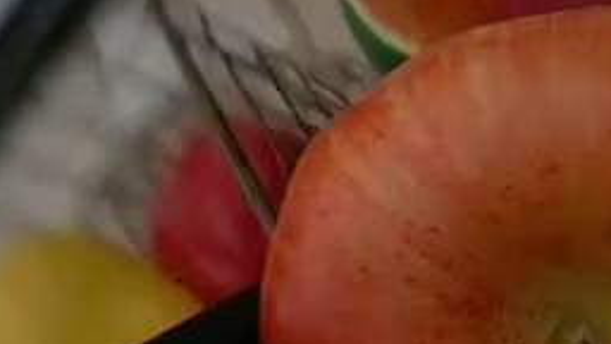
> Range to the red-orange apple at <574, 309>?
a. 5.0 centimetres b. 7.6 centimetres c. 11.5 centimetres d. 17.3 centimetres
b.
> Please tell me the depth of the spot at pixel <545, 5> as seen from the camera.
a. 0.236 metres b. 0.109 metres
a.
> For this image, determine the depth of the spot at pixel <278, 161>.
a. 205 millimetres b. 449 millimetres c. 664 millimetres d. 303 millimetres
d.
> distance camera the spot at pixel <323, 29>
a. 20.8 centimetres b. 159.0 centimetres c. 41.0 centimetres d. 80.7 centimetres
c.
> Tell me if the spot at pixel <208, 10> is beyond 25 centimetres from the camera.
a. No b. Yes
b.
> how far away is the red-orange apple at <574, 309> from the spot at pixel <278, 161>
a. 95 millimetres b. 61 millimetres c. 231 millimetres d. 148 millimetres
c.
